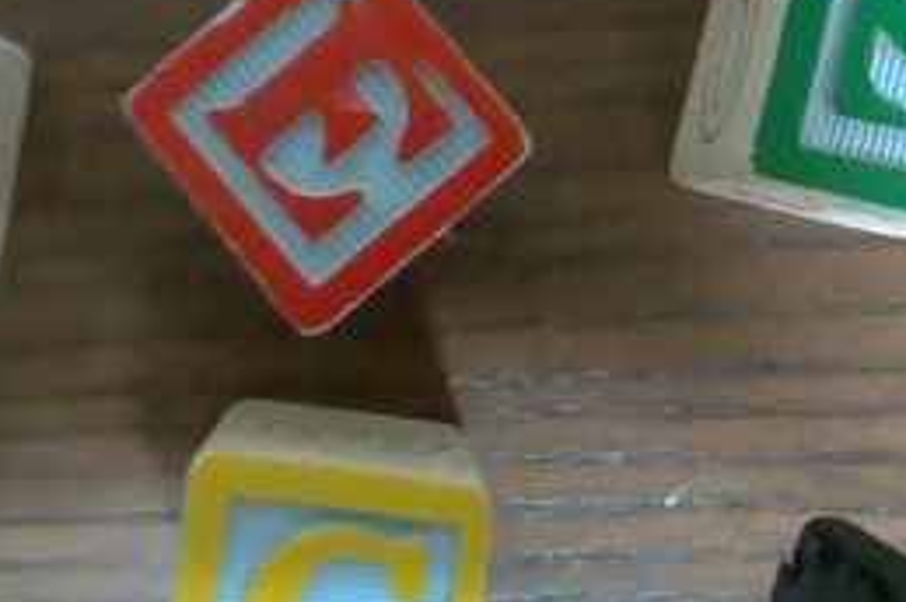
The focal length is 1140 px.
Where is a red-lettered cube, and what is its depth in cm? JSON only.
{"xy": [327, 127], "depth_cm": 10.9}
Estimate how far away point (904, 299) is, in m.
0.136
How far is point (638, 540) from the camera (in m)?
0.137
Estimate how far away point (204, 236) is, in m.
0.142
